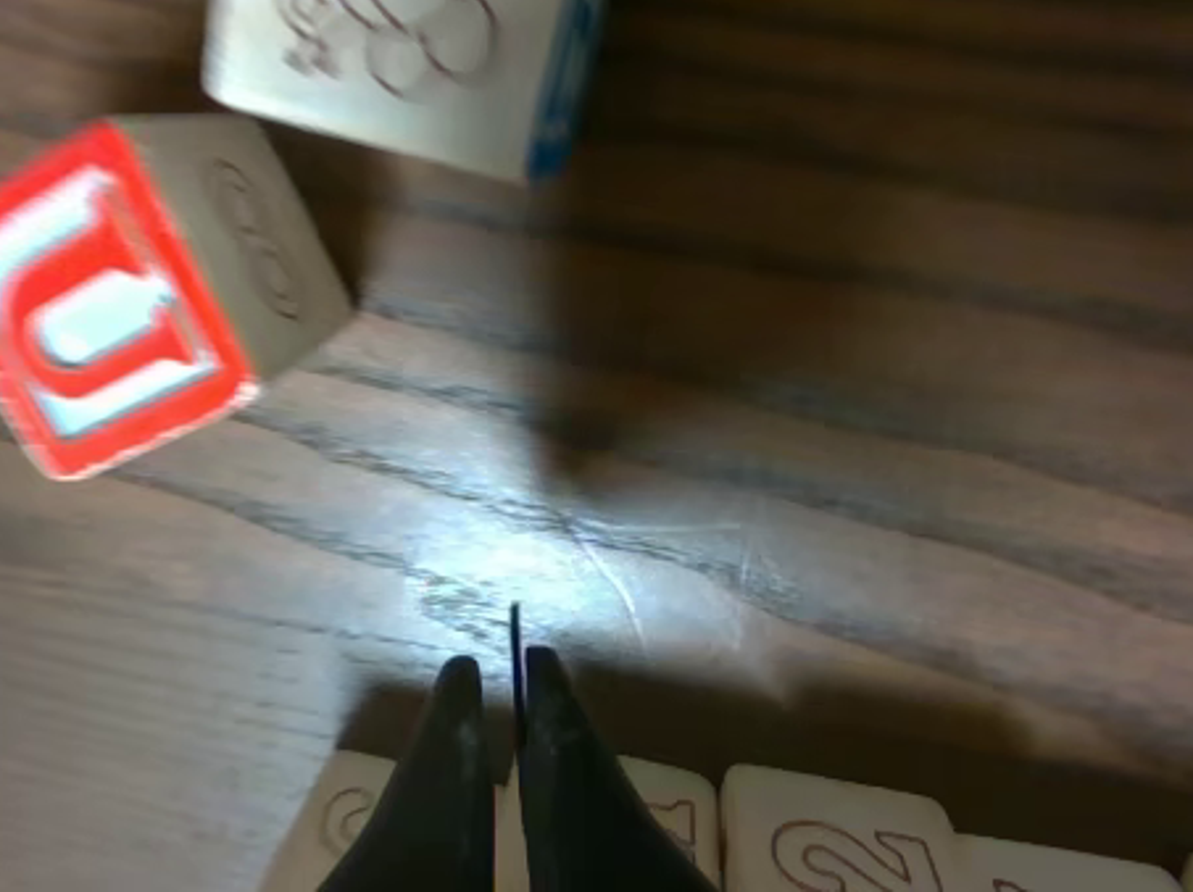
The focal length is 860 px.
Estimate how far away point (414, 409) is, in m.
0.12
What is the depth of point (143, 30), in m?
0.11
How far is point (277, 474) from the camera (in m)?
0.12
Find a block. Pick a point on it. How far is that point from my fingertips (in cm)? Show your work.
Where the fingertips would meet: at (477, 727), depth ≈ 9.5 cm
Block: at (132, 282), depth ≈ 8.5 cm
Ahead = object depth - fingertip depth = 8.5 - 9.5 = -1.0 cm
Right of the fingertips ≈ -3.4 cm
Down from the fingertips ≈ -4.8 cm
Total distance = sqrt(ahead^2 + right^2 + down^2) = sqrt((-1.0)^2 + (-3.4)^2 + (-4.8)^2) = 6.0 cm
